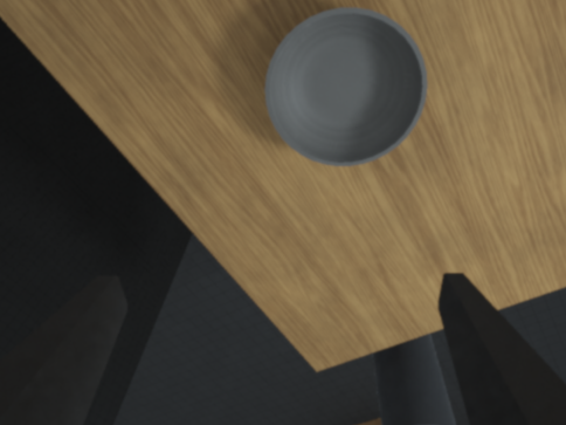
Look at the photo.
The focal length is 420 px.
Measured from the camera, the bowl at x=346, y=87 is 0.284 m away.
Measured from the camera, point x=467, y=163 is 0.314 m away.
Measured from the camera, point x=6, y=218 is 0.606 m away.
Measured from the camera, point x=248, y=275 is 0.394 m away.
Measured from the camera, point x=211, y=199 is 0.349 m away.
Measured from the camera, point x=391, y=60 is 0.269 m away.
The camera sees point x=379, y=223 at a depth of 0.350 m.
